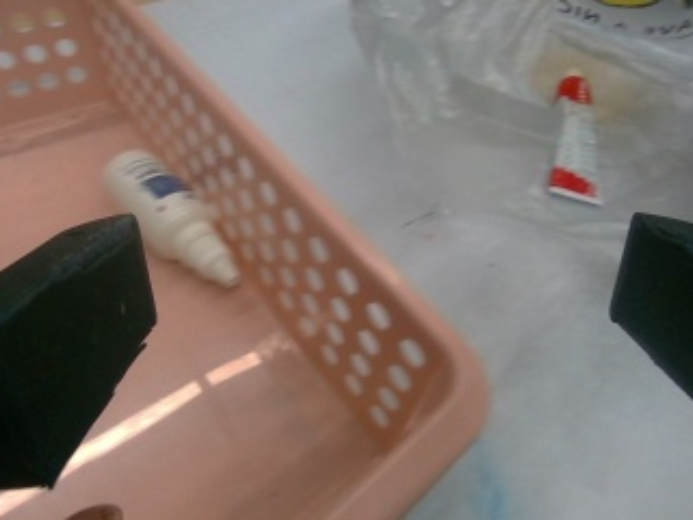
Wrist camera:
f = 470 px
Operator: Checking: how far is the spot at (172, 436) from my camera right now? No need to be exact. Tell me briefly.
Robot: Estimated at 0.18 m.
Operator: Estimate the distance from the camera to the spot at (505, 124). No need to be exact. Tell me briefly.
Robot: 0.32 m.
Operator: The small white bottle at (165, 213) further away than the basket wall at (334, 293)?
Robot: Yes.
Operator: Estimate the camera's range to the spot at (226, 369). No need to be exact. Tell me briefly.
Robot: The depth is 0.19 m.
Operator: What depth does the camera see the spot at (100, 59) at? No need to be exact. Tell me briefly.
Robot: Roughly 0.26 m.
Operator: Distance of the spot at (683, 209) from camera < 0.43 m?
Robot: Yes.
Operator: What's the z-distance of the spot at (427, 92) from the camera? No need to be exact. Tell me briefly.
Robot: Estimated at 0.33 m.
Operator: For the log: distance between the basket wall at (334, 293) and the small white bottle at (165, 213)? No need to be exact. Tell me briefly.
Robot: 0.09 m
